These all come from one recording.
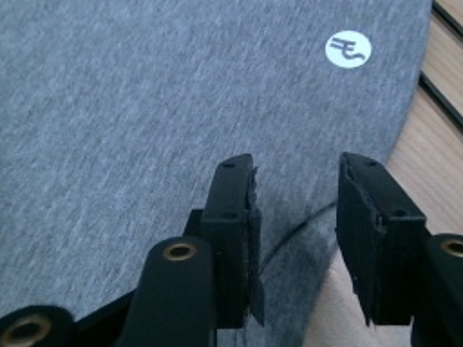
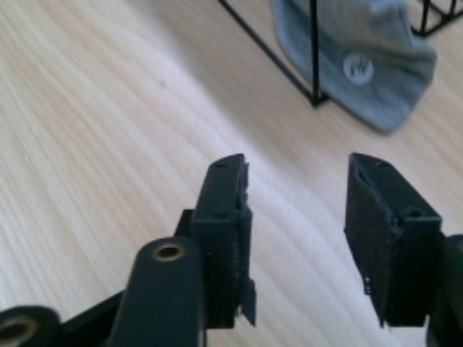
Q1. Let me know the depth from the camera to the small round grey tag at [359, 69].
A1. 0.218 metres.

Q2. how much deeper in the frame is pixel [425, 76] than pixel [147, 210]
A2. 0.029 metres.

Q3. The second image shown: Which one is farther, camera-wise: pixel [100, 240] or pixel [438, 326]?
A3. Pixel [100, 240].

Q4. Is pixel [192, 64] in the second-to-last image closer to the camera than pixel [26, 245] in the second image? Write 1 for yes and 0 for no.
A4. 1

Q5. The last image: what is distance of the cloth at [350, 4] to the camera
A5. 0.187 metres.

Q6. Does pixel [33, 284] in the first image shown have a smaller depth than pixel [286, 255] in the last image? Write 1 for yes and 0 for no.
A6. 1

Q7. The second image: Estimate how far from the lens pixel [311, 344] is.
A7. 0.166 metres.

